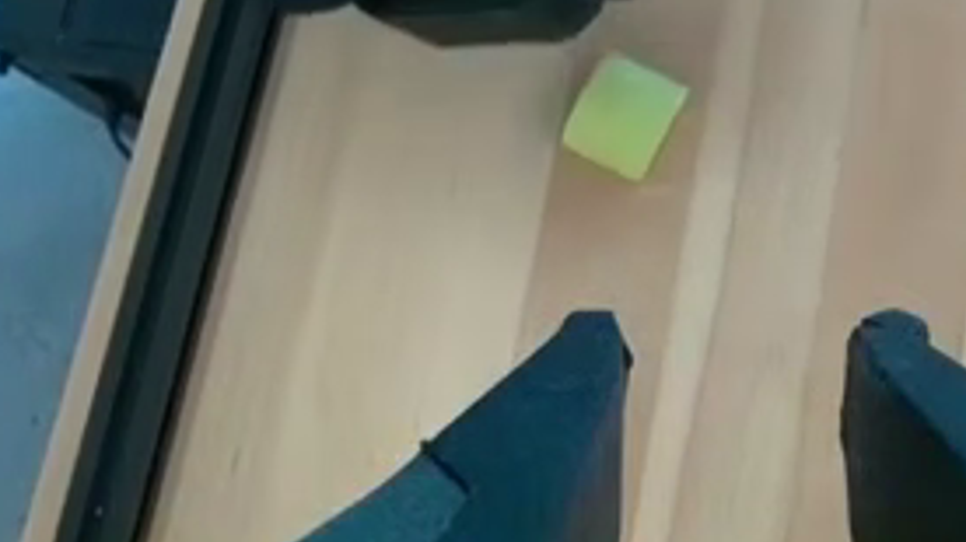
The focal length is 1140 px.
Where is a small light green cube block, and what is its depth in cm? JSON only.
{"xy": [631, 103], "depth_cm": 38.3}
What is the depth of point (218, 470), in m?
0.354
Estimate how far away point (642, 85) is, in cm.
38.4
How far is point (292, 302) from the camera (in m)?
0.367
